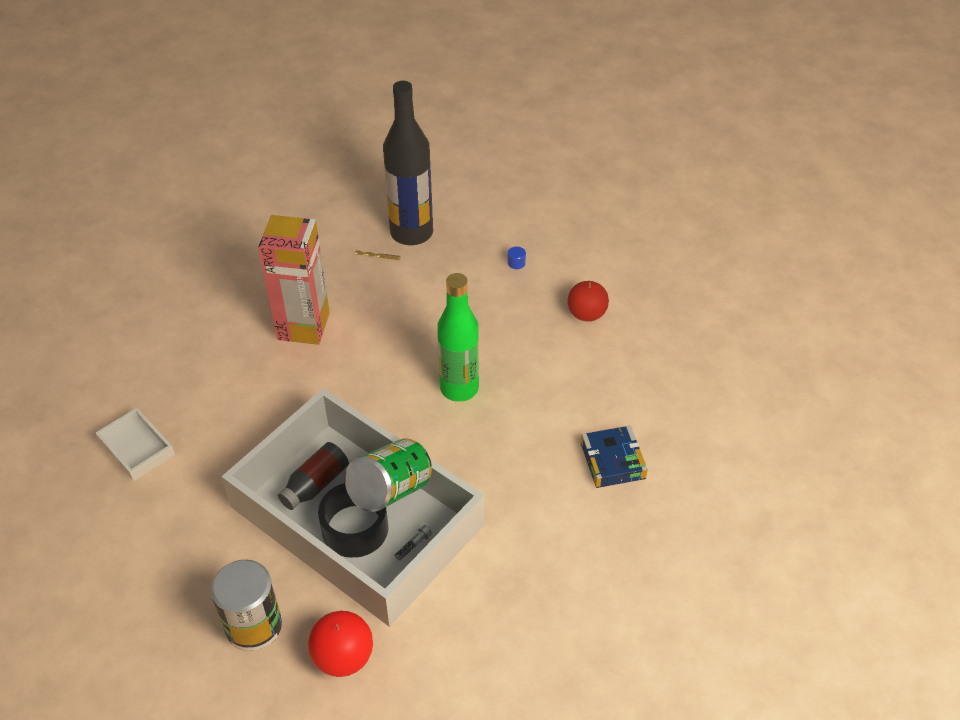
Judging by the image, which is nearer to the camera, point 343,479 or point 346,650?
point 346,650

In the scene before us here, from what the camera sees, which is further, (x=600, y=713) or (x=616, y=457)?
(x=616, y=457)

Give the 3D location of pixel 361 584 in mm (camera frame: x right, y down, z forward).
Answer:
(-152, 287, 1439)

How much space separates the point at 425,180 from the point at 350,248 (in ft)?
0.62

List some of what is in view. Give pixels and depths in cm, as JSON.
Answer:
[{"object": "bottle", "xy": [313, 475], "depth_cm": 157.2}]

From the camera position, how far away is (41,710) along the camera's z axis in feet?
4.58

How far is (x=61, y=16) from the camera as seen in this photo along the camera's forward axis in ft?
7.92

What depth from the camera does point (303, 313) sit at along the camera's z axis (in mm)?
1742

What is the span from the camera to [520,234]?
6.441 feet

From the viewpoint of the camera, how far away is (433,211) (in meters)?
2.00

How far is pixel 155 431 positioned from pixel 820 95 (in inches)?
56.34

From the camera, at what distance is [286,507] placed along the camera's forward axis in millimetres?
1579

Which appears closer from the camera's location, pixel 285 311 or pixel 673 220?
pixel 285 311

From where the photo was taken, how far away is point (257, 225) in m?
1.98

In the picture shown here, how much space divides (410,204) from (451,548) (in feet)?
2.07

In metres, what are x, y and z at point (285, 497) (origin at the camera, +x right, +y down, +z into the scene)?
(-0.269, 0.190, 1.556)

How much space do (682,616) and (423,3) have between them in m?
1.52

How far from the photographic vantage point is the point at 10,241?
76.91 inches
